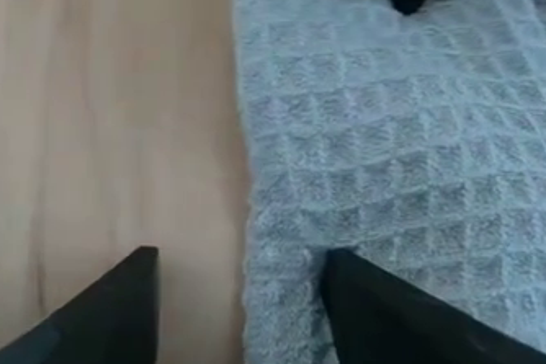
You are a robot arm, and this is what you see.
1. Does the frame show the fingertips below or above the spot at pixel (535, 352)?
In the frame, the fingertips are above the spot at pixel (535, 352).
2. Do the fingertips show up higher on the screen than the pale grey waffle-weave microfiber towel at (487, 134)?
No.
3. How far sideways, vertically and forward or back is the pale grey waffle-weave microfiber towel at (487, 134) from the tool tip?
0.048m to the right, 0.028m up and 0.009m forward to get there.
